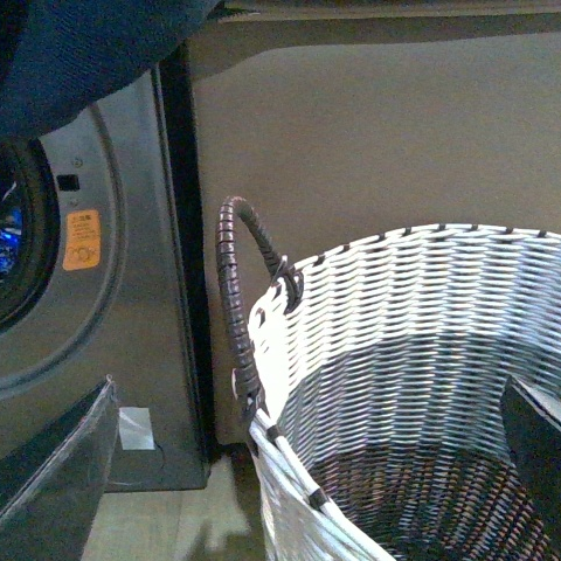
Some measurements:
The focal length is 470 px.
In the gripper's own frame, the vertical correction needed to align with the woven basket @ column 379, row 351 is 21.3 centimeters down.
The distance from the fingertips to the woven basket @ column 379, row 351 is 37.2 centimeters.
